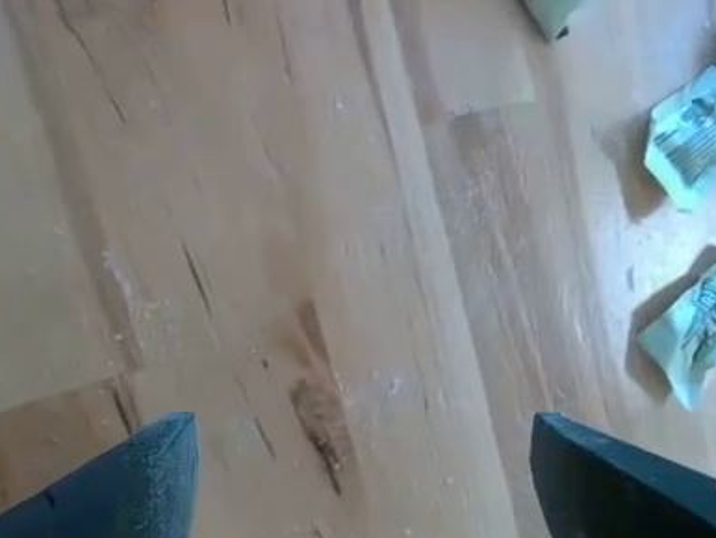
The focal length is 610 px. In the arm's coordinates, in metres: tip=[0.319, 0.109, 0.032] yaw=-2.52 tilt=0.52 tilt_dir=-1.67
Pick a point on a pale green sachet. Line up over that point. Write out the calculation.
Pale green sachet: at (707, 125)
Going straight down, the gripper lands at: (294, 410)
Gap right in the image ≈ 0.150 m
Gap up in the image ≈ 0.092 m
Image right, in the arm's axes = (cos(yaw), sin(yaw)) = (cos(-2.52), sin(-2.52)) = (-0.813, -0.582)
Image up, in the arm's axes = (-sin(yaw), cos(yaw)) = (0.582, -0.813)
Move = gap right × image right + gap up × image up = 0.150 × (-0.813, -0.582) + 0.092 × (0.582, -0.813) = (-0.068, -0.162) m
Goal = tip + move = (0.319, 0.109) + (-0.068, -0.162) = (0.251, -0.053) m
Length of the move = √((-0.068)² + (-0.162)²) = 0.176 m
Lined up to begin with (within 0.02 m)? 0.176 ≥ 0.02, so no
